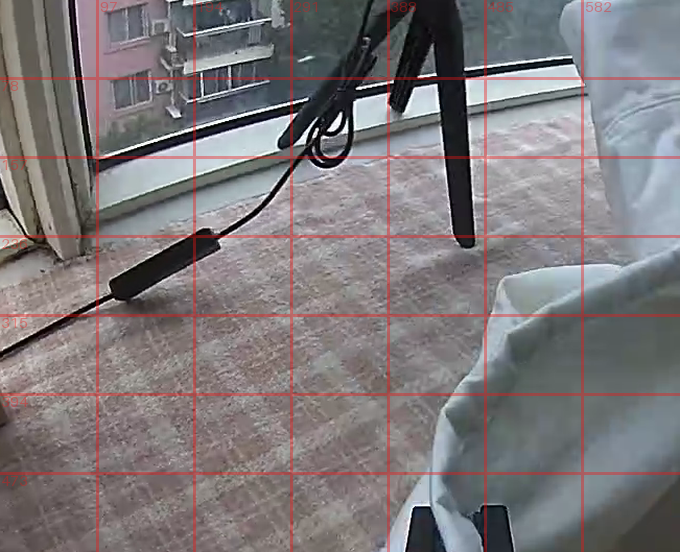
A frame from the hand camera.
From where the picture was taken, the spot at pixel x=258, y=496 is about 28 cm away.
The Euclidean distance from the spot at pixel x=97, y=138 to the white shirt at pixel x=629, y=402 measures 42 cm.
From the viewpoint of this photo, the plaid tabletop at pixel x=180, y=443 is 30 cm away.
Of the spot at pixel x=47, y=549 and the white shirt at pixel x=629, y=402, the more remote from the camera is the spot at pixel x=47, y=549.
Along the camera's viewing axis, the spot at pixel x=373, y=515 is 28 cm out.
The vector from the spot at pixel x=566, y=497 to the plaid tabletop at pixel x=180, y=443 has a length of 22 cm.
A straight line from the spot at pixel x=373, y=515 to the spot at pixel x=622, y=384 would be 18 cm long.
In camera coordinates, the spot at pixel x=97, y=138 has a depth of 45 cm.
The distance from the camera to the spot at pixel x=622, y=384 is 13 cm.
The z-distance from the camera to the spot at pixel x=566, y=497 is 12 cm.
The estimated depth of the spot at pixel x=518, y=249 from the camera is 43 cm.
